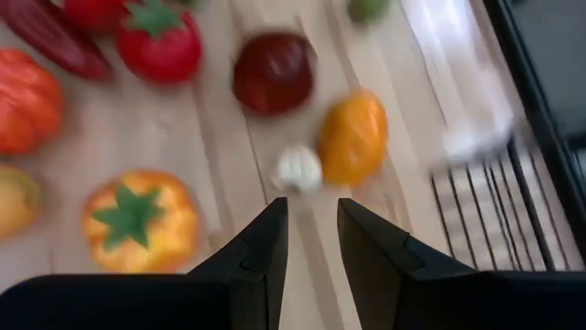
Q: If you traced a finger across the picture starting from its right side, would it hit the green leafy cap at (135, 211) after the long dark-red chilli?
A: no
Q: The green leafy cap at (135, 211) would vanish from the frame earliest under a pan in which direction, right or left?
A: right
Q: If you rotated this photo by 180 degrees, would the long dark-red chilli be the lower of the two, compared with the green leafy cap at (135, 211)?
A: yes
